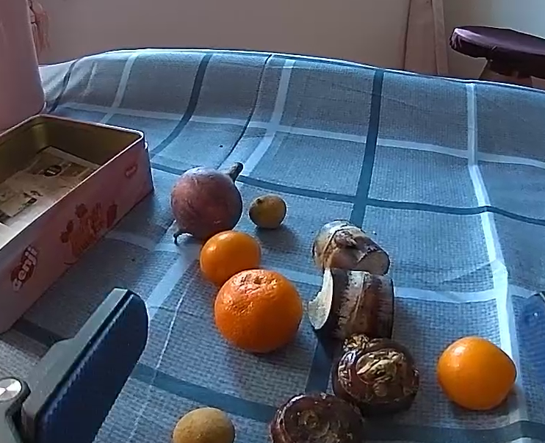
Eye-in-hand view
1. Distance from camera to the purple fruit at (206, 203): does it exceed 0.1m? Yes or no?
yes
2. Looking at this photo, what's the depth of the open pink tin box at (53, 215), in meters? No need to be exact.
around 0.27m
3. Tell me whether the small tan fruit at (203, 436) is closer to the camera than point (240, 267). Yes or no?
yes
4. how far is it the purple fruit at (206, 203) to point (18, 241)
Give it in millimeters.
around 126mm
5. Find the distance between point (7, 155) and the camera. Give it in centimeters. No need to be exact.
around 38cm
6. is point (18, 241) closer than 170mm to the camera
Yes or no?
no
